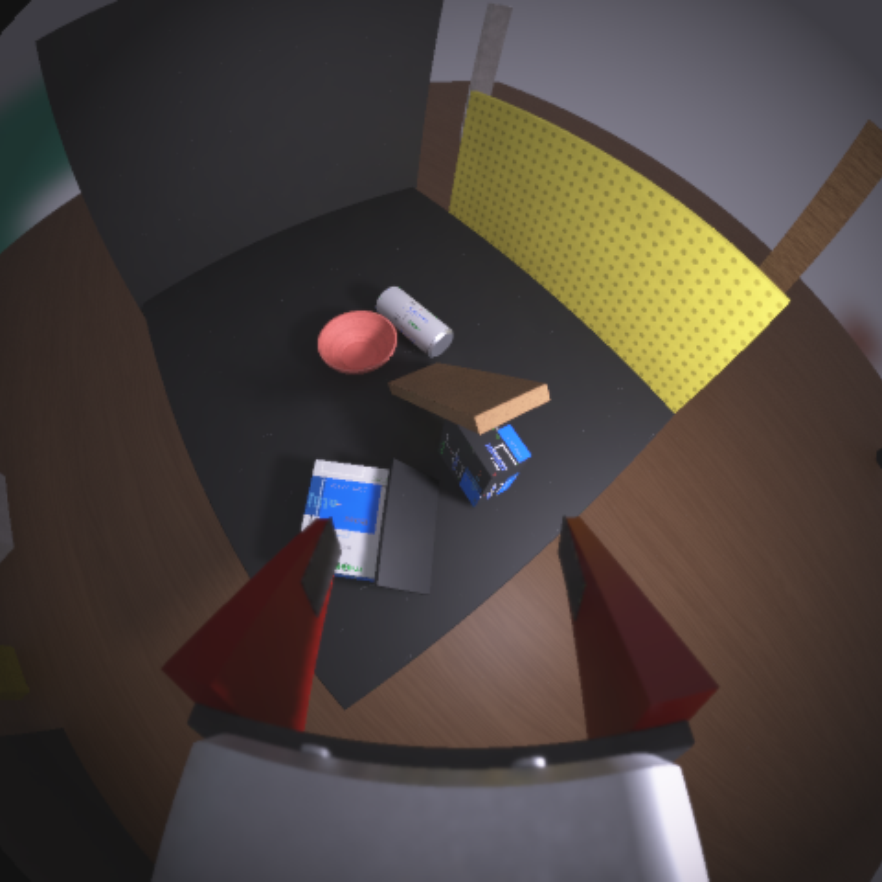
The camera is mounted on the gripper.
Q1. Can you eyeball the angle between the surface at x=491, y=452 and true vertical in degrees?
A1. 89 deg

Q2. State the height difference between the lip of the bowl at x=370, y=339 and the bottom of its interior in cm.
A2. 3.7 cm

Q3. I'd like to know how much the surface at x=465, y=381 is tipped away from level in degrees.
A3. 46 deg

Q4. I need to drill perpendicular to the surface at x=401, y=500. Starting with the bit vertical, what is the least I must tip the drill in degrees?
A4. 43 deg

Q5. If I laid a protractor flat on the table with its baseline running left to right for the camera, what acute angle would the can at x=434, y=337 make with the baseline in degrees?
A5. 45 deg

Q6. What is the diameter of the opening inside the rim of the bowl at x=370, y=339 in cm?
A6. 11.3 cm

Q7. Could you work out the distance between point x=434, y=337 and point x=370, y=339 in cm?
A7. 11.0 cm

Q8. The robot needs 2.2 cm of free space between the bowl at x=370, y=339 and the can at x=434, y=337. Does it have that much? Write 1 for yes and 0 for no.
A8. 0

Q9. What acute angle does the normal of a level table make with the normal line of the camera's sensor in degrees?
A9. 27 deg

